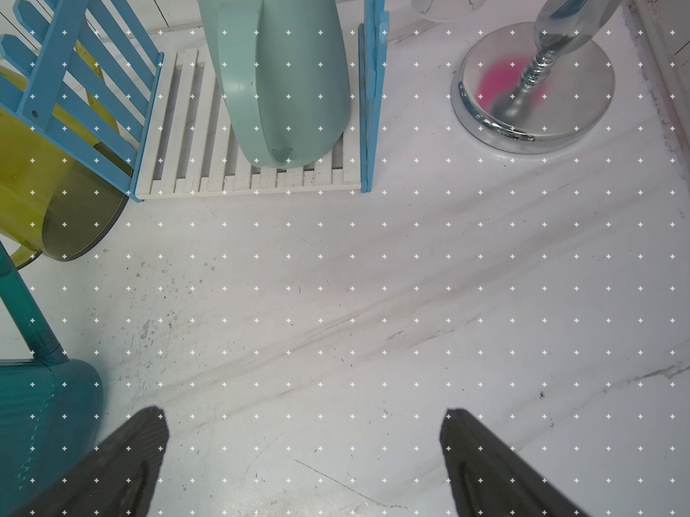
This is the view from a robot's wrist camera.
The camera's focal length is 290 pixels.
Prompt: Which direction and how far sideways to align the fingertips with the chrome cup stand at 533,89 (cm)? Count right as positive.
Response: 22.9

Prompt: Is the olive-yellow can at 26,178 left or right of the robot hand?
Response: left

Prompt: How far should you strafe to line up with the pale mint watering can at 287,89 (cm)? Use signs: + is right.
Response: -1.8

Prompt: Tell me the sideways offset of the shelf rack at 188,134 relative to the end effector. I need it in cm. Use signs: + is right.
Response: -15.7

